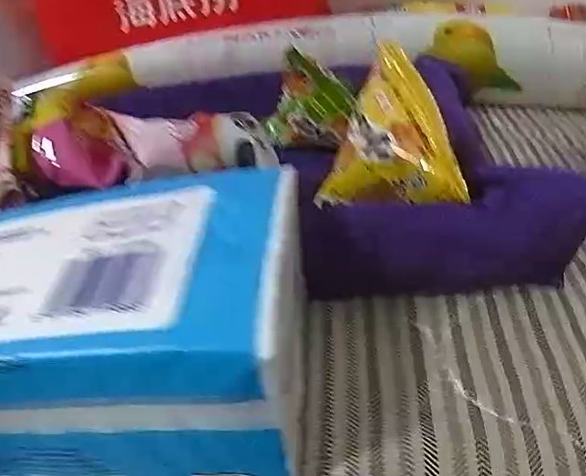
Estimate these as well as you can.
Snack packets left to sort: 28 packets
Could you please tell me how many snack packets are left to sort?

28 packets

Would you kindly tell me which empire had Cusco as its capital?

Cusco was the capital of the Inca Empire.

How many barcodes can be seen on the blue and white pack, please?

One

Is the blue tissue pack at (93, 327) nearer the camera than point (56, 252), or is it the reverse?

blue tissue pack at (93, 327)

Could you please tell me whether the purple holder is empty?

No, it isn't.

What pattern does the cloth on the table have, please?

Stripes

